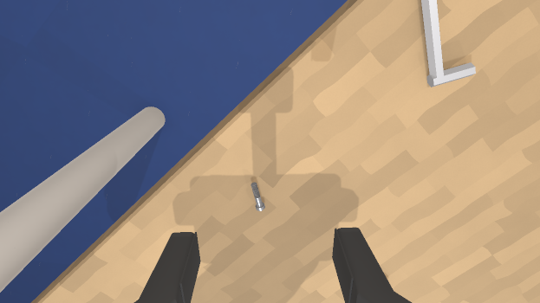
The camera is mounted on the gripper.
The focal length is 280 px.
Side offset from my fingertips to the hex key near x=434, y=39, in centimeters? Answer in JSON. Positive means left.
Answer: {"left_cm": -9.0}
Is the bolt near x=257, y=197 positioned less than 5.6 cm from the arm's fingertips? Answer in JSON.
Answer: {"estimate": false}
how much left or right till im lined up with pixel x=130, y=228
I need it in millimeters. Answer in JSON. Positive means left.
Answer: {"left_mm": 94}
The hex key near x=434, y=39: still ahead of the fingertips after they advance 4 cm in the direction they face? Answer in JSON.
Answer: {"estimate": true}
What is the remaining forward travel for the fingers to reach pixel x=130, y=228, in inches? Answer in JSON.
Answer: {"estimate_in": 2.9}
